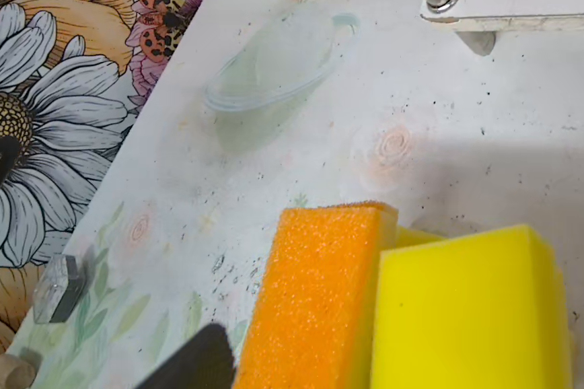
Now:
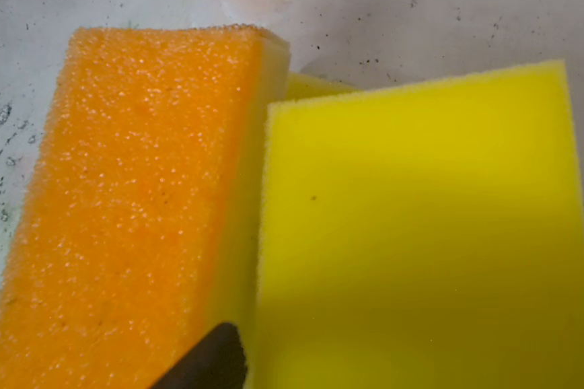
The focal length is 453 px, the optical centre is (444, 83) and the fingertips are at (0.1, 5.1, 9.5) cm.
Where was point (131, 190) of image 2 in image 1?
[308, 304]
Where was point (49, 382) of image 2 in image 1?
out of view
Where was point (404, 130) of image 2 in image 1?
[448, 263]
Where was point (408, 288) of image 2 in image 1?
[448, 355]
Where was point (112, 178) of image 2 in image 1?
[298, 297]
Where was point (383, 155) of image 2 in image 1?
[437, 278]
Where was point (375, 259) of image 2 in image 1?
[432, 338]
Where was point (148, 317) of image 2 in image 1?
[314, 382]
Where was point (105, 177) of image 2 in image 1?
[295, 297]
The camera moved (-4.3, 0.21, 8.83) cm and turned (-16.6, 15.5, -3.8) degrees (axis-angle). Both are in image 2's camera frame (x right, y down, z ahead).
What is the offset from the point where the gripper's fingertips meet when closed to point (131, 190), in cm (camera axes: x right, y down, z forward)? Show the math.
Match in image 1: (308, 304)
Lens distortion: small
With the camera's turn undone = (308, 304) rotated by (16.6, -15.5, 3.8) degrees = (168, 161)
Shift in x = 168 - 131 = 37 px
Pixels from centre = 168 - 444 = -276 px
Depth = (focal length * move right - pixels from centre * move ahead) / shift = (453 * (-4.3) - (-276) * 8.83) / 37 = (-1947.9 - (-2437.08)) / 37 = 489.18 / 37 = 13.2 cm
Right of the camera ≈ -9.1 cm
Down from the camera ≈ 2.9 cm
From the fingertips = (right, down, depth) - fingertips = (-9.1, 2.9, 13.2) - (0.1, 5.1, 9.5) = (-9.2, -2.2, 3.7) cm
If I closed now, would that point be between the fingertips? no
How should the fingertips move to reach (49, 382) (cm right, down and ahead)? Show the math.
Match in image 1: out of view, so can't triangulate
Depth by eye ≈ 12.1 cm
Right of the camera ≈ -10.6 cm
Down from the camera ≈ 7.4 cm
From the fingertips = (right, down, depth) - fingertips = (-10.6, 7.4, 12.1) - (0.1, 5.1, 9.5) = (-10.7, 2.3, 2.6) cm
If I closed now, would that point be between the fingertips? no
